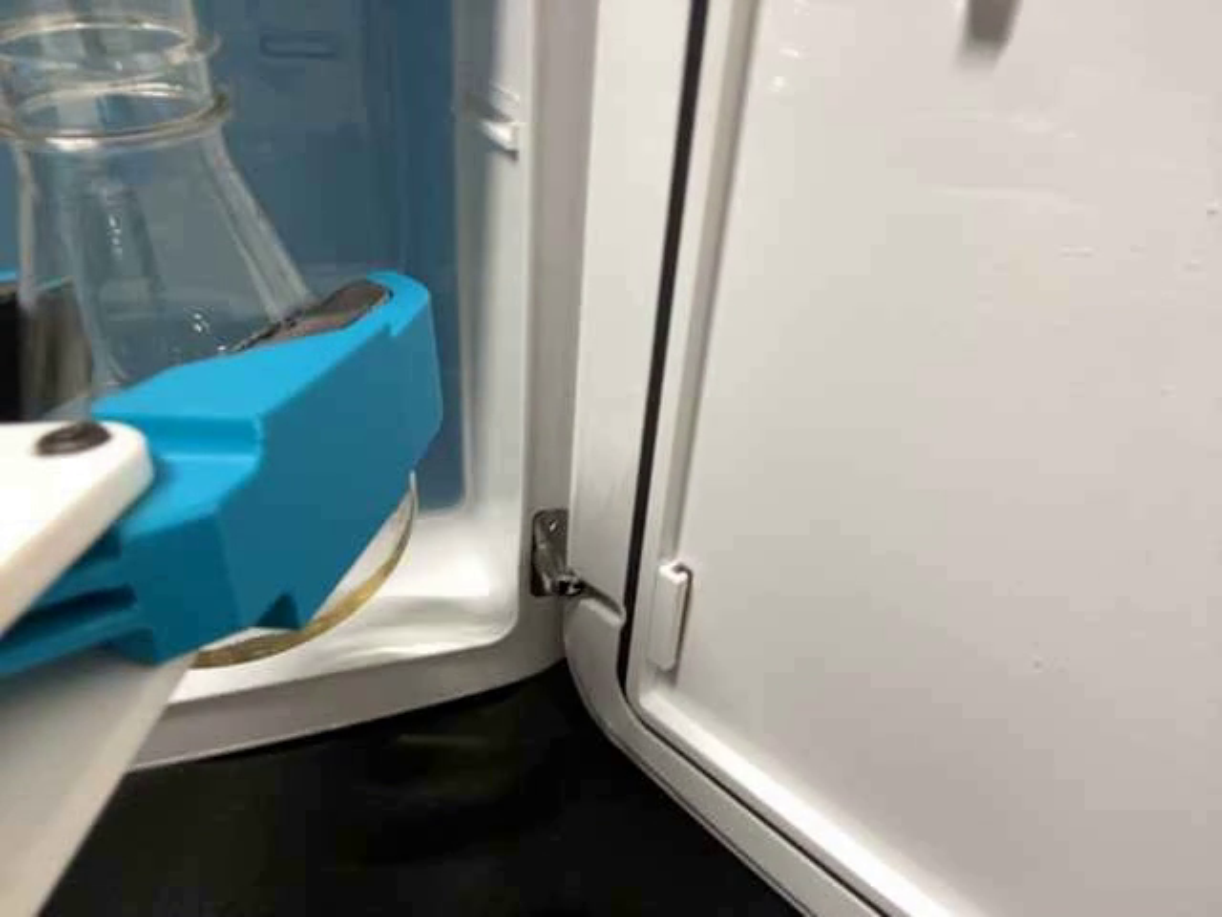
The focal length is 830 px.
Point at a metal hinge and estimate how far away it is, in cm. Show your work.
Pixel: (554, 577)
Endpoints: (557, 509), (557, 595)
Size in pixels = 595 - 509 = 86 px
Physical size: about 2.7 cm
Depth = focal length * physical size / size in pixels = 830 * 2.7 / 86 = 26.1 cm
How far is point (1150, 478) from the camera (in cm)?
14.0
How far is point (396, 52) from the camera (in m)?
0.36
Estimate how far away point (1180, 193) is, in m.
0.12
